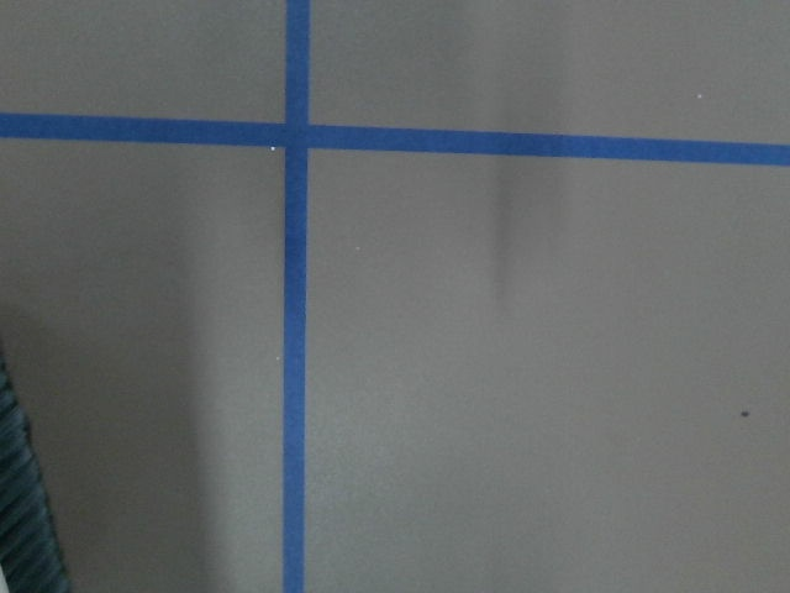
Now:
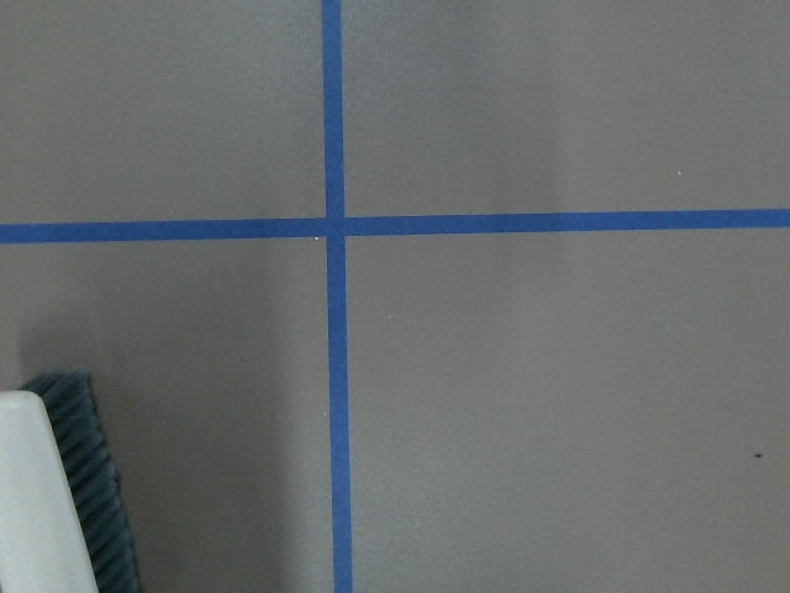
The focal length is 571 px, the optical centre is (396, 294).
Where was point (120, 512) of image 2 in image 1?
[31, 465]
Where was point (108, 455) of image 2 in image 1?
[14, 399]
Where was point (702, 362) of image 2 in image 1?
[701, 314]
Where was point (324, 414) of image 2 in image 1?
[276, 358]
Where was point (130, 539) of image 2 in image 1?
[44, 495]
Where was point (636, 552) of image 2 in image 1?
[611, 513]
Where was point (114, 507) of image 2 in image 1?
[23, 459]
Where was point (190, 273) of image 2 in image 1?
[114, 183]
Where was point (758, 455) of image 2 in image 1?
[745, 413]
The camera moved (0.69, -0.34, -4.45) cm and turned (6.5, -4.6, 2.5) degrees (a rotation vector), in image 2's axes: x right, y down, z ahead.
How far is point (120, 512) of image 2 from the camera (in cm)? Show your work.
In image 1: (31, 465)
Lens distortion: small
Without the rotation = (31, 465) rotated by (-6.5, 4.6, -2.5) degrees = (88, 543)
Parallax in x = 88 - 120 = -32 px
Pixels from centre = 88 - 396 = -308 px
Depth = (focal length * move right - pixels from centre * move ahead) / parallax = (571 * 0.69 - (-308) * (-4.45)) / (-32) = (393.99 - 1370.6) / (-32) = -976.61 / (-32) = 30.5 cm
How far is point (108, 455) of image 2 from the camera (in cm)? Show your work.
In image 1: (14, 399)
Lens distortion: small
Without the rotation = (14, 399) rotated by (-6.5, 4.6, -2.5) degrees = (74, 476)
Parallax in x = 74 - 108 = -34 px
Pixels from centre = 74 - 396 = -322 px
Depth = (focal length * move right - pixels from centre * move ahead) / parallax = (571 * 0.69 - (-322) * (-4.45)) / (-34) = (393.99 - 1432.9) / (-34) = -1038.91 / (-34) = 30.6 cm
